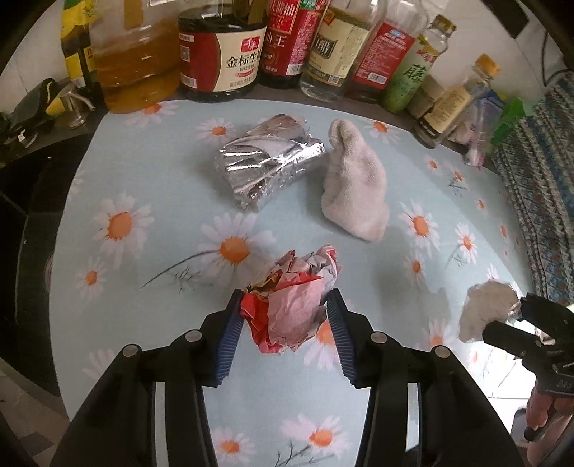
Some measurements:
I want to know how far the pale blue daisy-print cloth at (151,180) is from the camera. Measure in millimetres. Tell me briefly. Looks like 170 mm.
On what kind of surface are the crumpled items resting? They are resting on a light blue surface printed with white and orange daisies.
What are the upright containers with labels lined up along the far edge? Bottles
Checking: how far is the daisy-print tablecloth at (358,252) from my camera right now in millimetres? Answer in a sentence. It's 193 mm away.
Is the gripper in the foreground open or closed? The gripper's jaws are open.
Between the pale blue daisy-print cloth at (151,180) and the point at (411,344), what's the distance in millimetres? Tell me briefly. About 290 mm apart.
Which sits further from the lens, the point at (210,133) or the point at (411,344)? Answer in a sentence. My answer is the point at (210,133).
